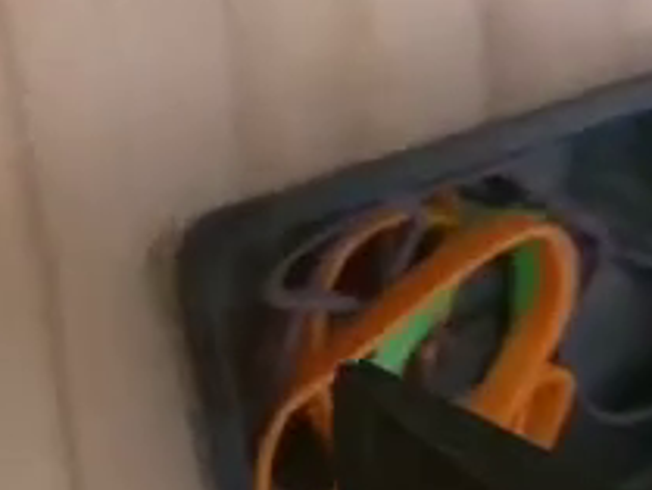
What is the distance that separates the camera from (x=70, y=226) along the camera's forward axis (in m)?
0.17

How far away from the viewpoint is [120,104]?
0.544ft

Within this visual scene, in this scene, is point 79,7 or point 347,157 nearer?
point 79,7

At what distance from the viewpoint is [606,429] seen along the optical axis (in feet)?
0.74

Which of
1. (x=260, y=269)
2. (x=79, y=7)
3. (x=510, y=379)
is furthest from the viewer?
(x=510, y=379)

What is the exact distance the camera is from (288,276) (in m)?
0.18

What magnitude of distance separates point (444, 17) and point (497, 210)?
0.04 metres

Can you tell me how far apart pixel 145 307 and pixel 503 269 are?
0.07m

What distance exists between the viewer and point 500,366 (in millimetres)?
207

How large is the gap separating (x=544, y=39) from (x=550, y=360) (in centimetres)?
6.2

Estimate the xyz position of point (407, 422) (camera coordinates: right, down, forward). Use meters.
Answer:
(0.007, 0.016, 0.095)

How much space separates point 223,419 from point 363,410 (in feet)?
0.24

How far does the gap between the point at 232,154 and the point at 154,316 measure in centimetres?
3.1

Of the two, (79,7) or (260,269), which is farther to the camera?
(260,269)

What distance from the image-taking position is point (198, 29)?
0.17 meters

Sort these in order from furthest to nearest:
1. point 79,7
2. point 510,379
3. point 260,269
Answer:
point 510,379, point 260,269, point 79,7

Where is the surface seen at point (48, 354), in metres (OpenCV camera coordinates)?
(-0.047, 0.019, 0.166)

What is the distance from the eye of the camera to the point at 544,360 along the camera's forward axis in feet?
0.69

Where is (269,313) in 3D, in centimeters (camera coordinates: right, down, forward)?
(-1.1, 1.2, 18.3)

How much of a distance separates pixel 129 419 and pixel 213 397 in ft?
0.05

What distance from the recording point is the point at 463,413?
99 mm

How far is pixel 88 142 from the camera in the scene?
164mm
